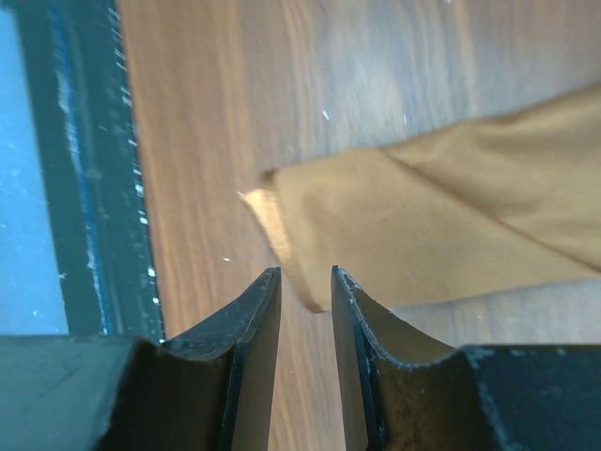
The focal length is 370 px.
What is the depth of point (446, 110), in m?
0.195
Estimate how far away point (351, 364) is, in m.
0.080
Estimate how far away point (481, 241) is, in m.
0.178
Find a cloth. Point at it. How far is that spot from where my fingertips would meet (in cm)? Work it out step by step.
Where the fingertips would meet: pixel (304, 275), depth ≈ 14.9 cm
Cloth: pixel (476, 207), depth ≈ 18.0 cm
Ahead = object depth - fingertip depth = 18.0 - 14.9 = 3.1 cm
Right of the fingertips ≈ 8.4 cm
Down from the fingertips ≈ -3.0 cm
Distance = √(ahead² + right² + down²) = √(3.1² + 8.4² + (-3.0)²) = 9.4 cm
